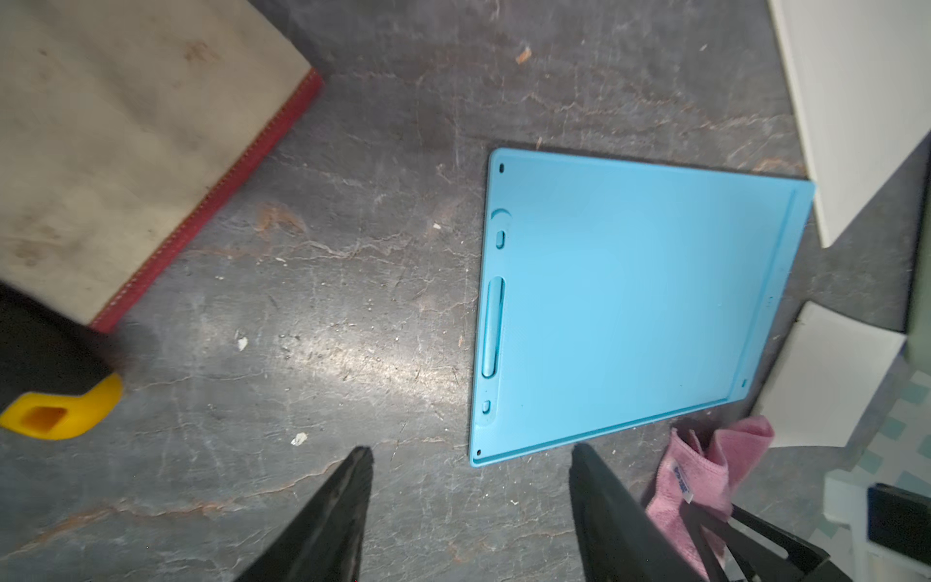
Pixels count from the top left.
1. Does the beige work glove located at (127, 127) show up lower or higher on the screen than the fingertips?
higher
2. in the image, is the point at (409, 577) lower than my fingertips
yes
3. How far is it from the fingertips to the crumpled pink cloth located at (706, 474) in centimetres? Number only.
29
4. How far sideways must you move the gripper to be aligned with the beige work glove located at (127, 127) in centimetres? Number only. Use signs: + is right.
-12
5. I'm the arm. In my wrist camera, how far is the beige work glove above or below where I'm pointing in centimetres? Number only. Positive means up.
+8
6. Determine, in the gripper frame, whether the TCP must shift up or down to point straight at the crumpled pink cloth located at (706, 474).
down
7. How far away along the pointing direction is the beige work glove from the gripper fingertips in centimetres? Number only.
6
